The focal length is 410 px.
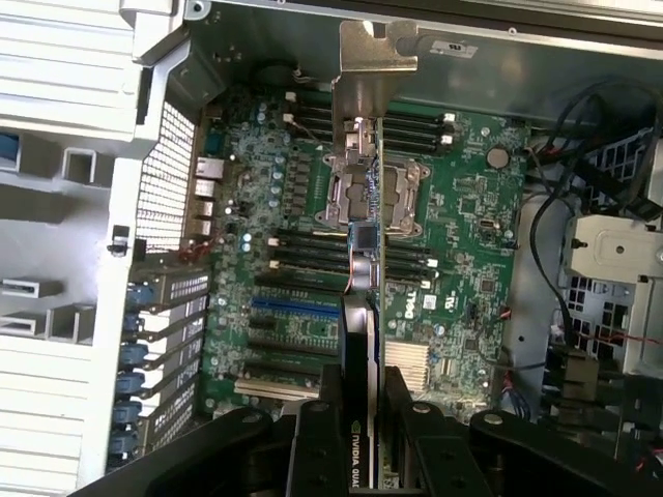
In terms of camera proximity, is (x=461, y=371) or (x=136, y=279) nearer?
(x=136, y=279)

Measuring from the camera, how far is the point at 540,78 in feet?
0.983

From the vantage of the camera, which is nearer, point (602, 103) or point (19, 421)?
point (602, 103)

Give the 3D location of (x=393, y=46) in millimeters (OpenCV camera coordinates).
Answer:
(20, -67, 131)

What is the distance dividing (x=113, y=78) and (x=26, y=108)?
95mm

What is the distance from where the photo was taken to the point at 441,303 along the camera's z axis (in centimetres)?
39.2

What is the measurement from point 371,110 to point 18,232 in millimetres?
420

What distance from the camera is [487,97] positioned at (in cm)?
35.4

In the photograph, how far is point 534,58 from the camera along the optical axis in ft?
0.886

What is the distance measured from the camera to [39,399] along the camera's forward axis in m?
0.420

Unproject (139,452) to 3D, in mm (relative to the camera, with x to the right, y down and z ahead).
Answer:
(-136, 142, 286)

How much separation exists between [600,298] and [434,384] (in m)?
0.164

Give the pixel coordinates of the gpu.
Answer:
(366, 222)

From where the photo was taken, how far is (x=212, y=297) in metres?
0.393

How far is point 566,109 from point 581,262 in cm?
12.0

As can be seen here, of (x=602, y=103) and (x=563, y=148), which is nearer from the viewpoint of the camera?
(x=602, y=103)

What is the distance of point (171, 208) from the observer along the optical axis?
32.6 centimetres

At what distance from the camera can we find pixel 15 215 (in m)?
0.353
